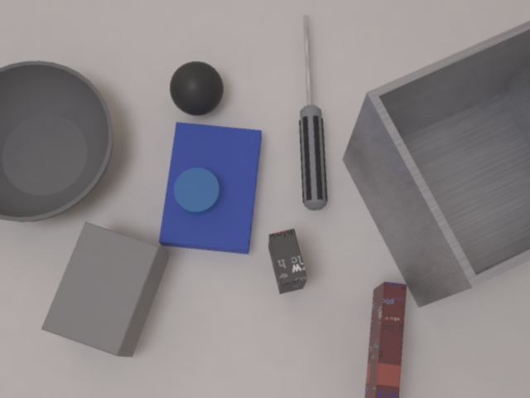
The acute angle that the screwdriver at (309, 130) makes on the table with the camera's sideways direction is 88 deg.
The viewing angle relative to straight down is 14 deg.
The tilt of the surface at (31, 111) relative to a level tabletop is 34 deg.
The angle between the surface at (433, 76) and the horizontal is 90 deg.
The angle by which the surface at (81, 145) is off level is 2 deg.
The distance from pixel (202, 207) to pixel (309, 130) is 10 centimetres.
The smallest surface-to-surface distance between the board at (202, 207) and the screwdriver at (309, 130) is 3 centimetres.
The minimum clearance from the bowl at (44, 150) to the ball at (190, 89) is 5 centimetres.
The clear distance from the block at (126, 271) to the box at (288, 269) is 7 centimetres.
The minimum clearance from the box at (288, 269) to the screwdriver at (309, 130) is 3 centimetres.
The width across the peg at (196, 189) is 3 centimetres.
